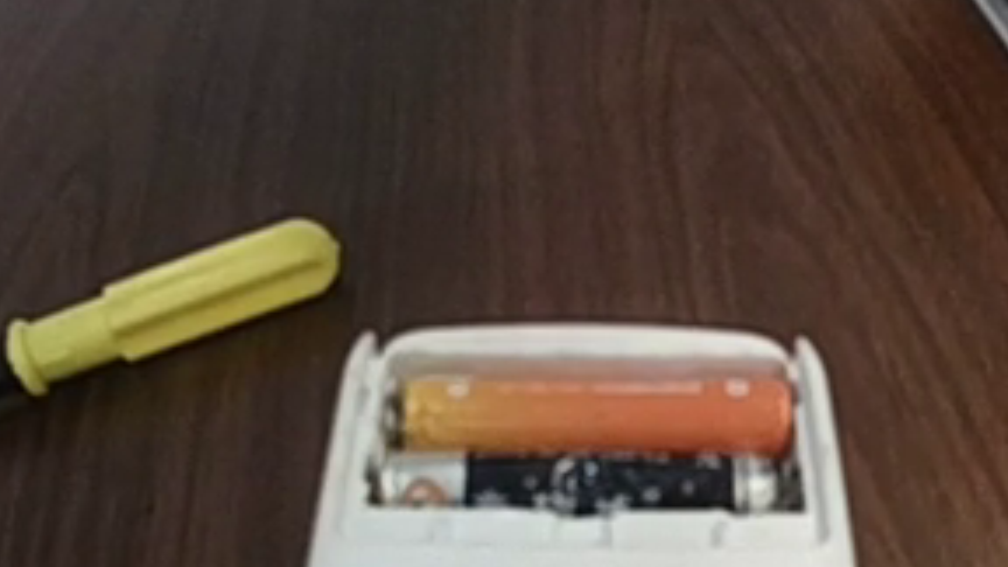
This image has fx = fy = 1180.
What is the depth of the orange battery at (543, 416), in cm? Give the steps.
Real size ~ 4.2 cm
Edges: (400, 416), (792, 416)
Size in pixels = 792 - 400 = 392 px
Depth = focal length * real size / size in pixels = 1180 * 4.2 / 392 = 12.6 cm
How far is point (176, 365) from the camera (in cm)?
27.0
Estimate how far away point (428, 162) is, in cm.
31.0
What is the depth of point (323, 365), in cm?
26.1
